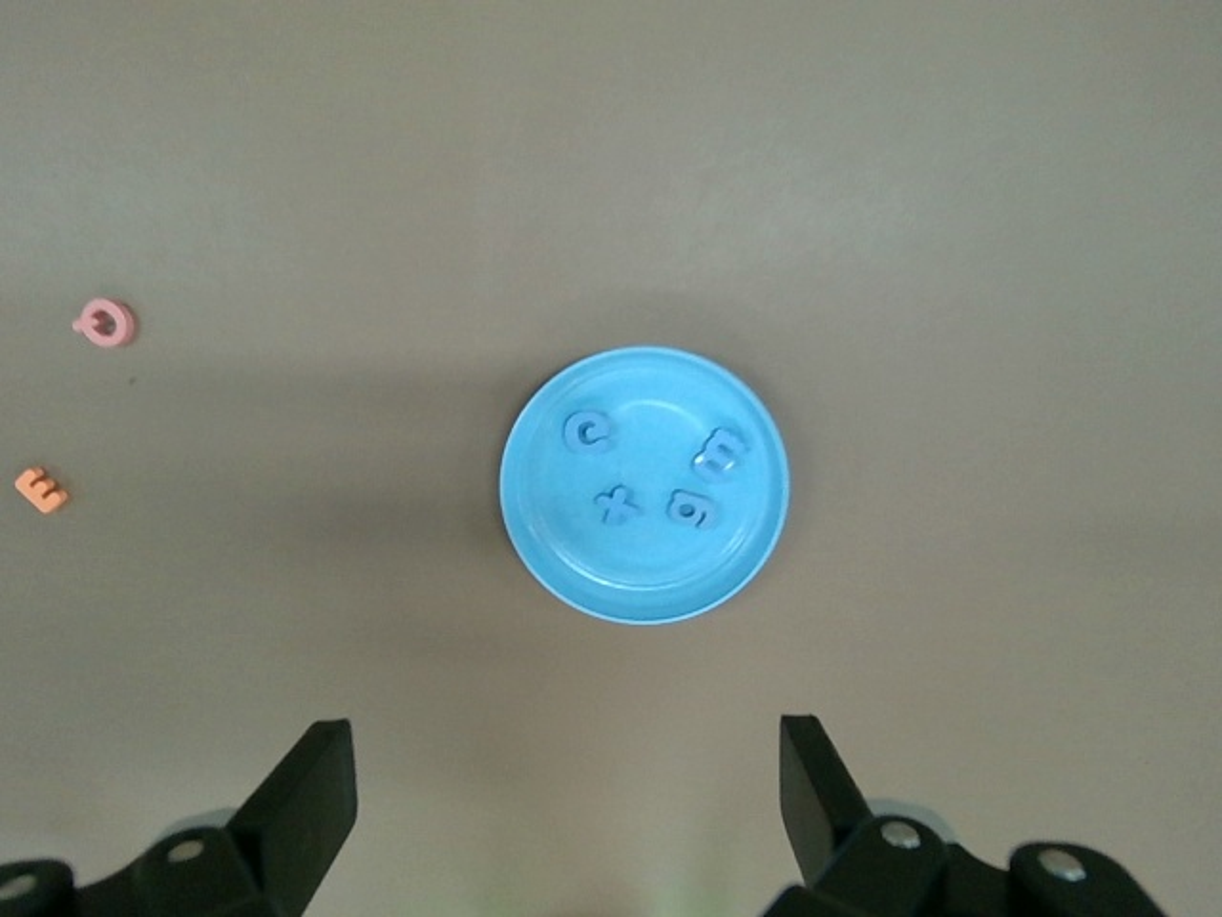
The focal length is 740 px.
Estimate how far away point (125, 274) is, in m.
0.510
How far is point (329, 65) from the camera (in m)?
0.474
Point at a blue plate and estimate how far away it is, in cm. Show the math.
Position in the image: (642, 467)
Edge pixels: (501, 486), (787, 486)
Apparent size = 787 - 501 = 286 px
Real size ≈ 19.7 cm
Distance from the camera = focal length * real size / apparent size = 740 * 19.7 / 286 = 51.0 cm
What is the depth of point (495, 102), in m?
0.476
